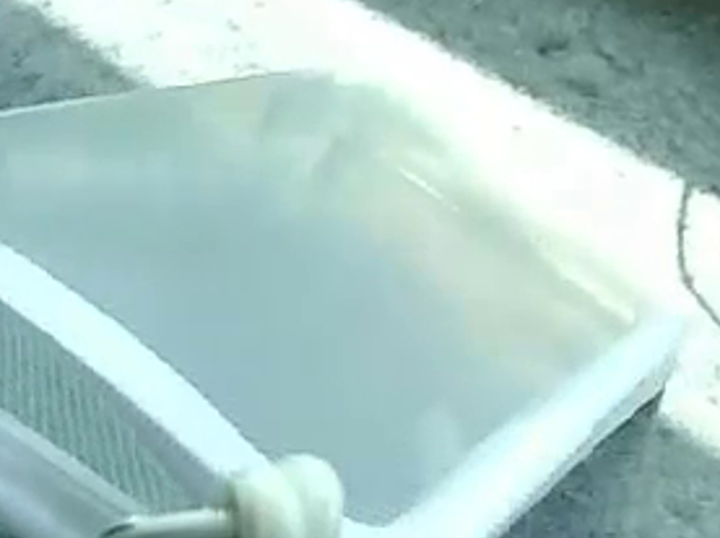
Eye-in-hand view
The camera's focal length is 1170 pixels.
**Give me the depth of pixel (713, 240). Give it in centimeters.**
35.8cm, roughly.

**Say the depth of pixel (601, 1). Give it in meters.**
0.420m from the camera.

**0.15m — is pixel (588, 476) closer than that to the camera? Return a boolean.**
False

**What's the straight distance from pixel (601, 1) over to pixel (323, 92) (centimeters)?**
Straight line: 11.5cm.

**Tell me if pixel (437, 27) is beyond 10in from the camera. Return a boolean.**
True

